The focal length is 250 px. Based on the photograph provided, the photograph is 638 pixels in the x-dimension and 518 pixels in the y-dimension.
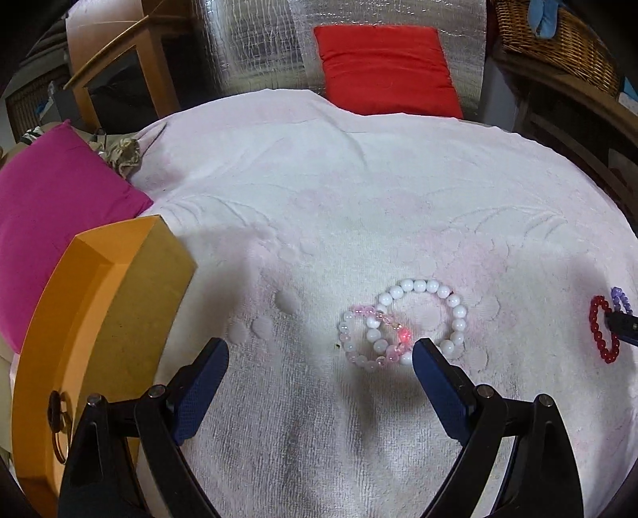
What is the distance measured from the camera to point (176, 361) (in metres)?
0.150

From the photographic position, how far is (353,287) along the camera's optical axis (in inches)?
6.89

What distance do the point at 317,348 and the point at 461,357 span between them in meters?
0.095

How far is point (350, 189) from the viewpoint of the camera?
24.5 cm

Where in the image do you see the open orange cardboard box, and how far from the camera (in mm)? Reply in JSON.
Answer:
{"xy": [116, 303], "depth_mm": 114}

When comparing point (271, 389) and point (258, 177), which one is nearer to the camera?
point (271, 389)

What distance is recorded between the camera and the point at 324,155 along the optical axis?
1.007ft

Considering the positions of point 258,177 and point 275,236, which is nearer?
point 275,236

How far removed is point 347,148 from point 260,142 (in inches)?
6.07

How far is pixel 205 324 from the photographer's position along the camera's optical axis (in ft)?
0.551

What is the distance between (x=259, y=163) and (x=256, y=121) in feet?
0.365

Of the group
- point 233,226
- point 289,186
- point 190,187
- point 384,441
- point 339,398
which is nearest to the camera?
point 384,441

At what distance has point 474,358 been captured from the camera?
12.9 cm

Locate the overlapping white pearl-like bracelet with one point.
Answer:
(421, 315)

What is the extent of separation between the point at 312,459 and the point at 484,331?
0.449 feet

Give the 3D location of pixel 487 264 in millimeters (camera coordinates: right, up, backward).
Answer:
(137, 7, -165)

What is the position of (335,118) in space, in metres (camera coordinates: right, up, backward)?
(0.030, 0.281, -0.379)

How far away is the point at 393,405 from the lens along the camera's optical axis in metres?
0.123

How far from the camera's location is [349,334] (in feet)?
0.511
